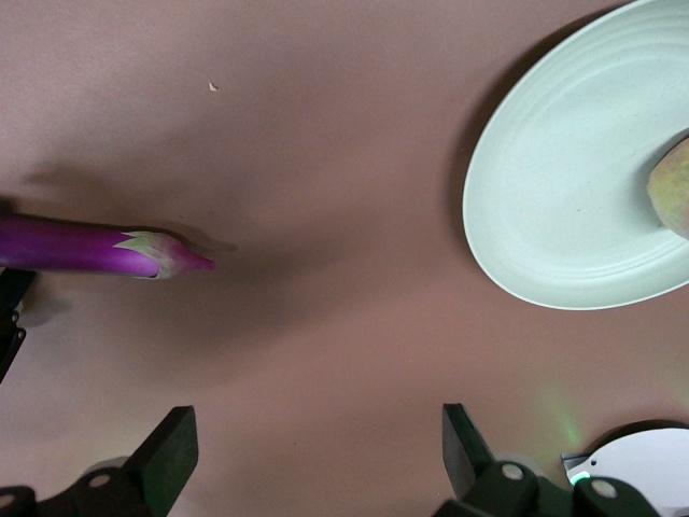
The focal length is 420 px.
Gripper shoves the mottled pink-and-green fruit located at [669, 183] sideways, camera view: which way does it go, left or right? right
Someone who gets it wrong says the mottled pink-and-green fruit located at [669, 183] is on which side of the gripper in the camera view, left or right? left
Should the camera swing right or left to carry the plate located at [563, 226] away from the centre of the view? left
